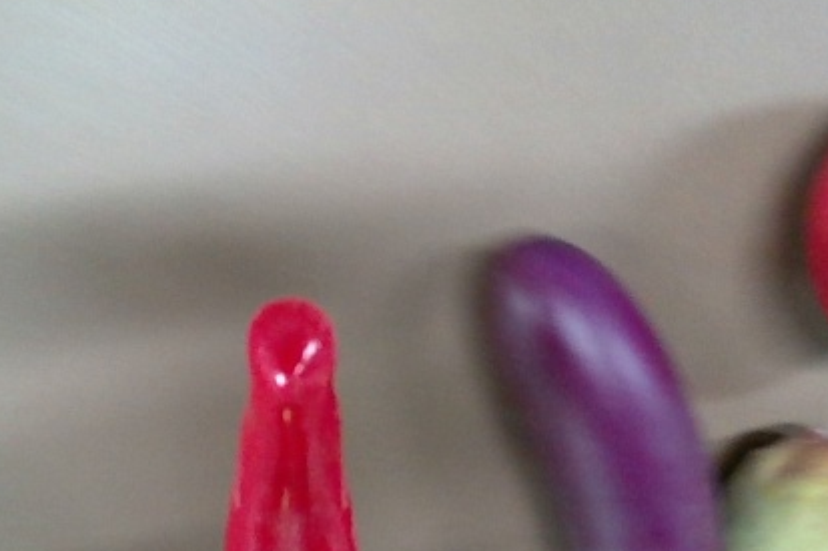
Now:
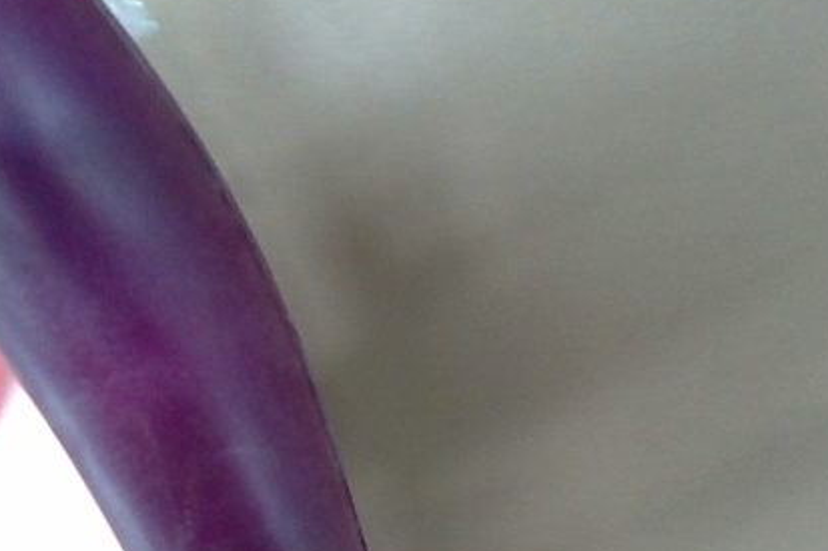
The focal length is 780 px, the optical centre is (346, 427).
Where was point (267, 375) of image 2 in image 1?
moved
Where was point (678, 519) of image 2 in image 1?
out of view
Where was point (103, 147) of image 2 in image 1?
moved
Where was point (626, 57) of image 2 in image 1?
out of view
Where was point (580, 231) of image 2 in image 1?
out of view
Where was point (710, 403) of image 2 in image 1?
out of view
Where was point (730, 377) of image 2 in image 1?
out of view
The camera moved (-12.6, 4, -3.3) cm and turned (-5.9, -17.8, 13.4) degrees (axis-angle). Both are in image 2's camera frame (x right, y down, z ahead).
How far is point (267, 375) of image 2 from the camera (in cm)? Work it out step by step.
Same point in image 1: it moved, so can't triangulate
Estimated depth ≈ 11.0 cm
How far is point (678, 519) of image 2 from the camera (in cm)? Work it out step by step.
Same point in image 1: out of view, so can't triangulate
Estimated depth ≈ 27.9 cm
